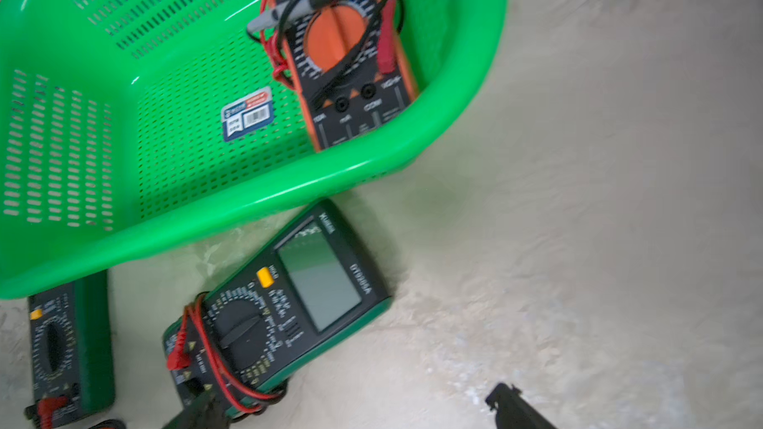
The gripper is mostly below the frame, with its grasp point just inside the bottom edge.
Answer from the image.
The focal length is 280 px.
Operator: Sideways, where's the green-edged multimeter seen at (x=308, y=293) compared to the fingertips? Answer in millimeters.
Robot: Left by 34mm
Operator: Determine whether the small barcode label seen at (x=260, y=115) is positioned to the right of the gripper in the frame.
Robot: Nope
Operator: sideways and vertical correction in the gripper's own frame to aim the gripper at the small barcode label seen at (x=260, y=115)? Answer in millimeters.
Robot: Left by 89mm; up by 75mm
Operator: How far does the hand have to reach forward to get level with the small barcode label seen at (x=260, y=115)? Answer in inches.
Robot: ~8.4in
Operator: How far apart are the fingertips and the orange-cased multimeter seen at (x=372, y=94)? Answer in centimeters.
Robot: ~17.0cm
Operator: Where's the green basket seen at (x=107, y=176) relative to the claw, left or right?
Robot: Left
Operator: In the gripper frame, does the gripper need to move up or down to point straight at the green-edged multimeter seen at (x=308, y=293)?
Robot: Down
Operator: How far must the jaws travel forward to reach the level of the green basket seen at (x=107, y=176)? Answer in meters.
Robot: ~0.221m
